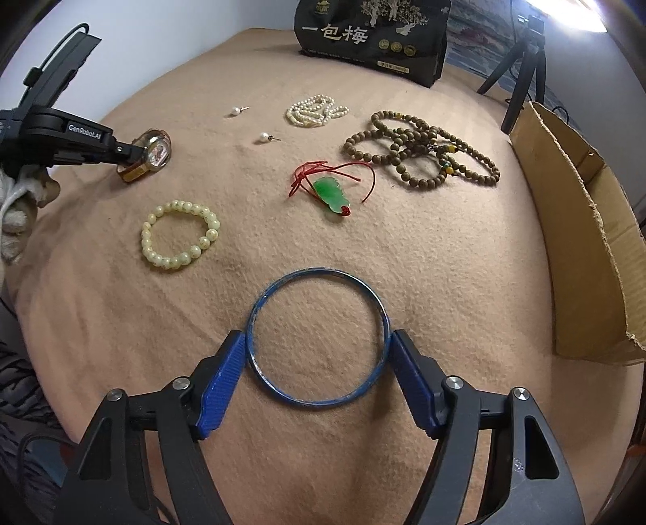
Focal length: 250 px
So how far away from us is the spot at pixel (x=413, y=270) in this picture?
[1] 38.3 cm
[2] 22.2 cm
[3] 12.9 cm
3
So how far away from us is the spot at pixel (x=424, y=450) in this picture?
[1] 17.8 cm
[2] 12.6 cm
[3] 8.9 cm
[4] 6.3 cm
3
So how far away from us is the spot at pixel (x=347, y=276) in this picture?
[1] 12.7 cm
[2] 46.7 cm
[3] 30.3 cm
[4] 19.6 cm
1
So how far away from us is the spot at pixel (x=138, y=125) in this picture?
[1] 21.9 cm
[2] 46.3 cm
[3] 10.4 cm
1
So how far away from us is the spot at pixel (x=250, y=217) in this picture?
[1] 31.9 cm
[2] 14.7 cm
2
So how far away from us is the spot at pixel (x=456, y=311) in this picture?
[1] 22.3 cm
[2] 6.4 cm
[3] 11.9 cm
3
